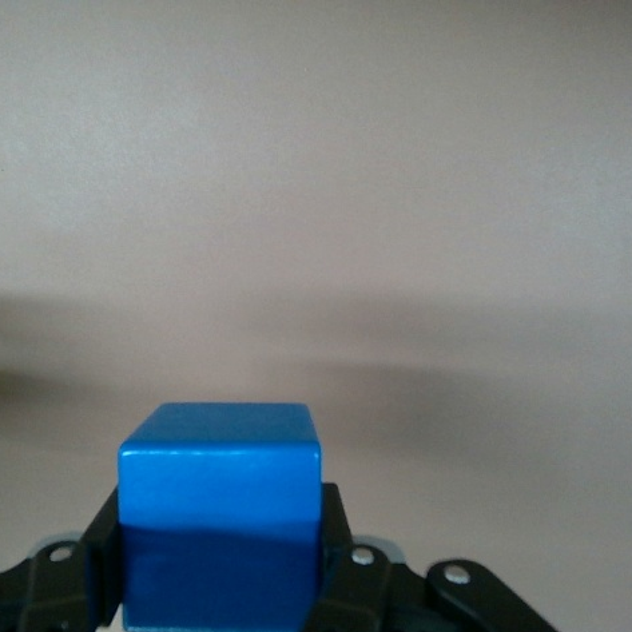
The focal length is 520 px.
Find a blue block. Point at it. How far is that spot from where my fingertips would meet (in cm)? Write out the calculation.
Where the fingertips would meet: at (231, 511), depth ≈ 16.4 cm
Blue block: at (218, 477), depth ≈ 13.0 cm
Forward = object depth − fingertip depth = 13.0 − 16.4 = -3.4 cm
Right of the fingertips ≈ -0.1 cm
Down from the fingertips ≈ -2.1 cm
Total distance = √(forward² + right² + down²) = √((-3.4)² + (-0.1)² + (-2.1)²) = 4.0 cm
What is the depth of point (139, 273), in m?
0.381
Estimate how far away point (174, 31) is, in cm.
34.8
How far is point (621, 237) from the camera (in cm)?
36.1
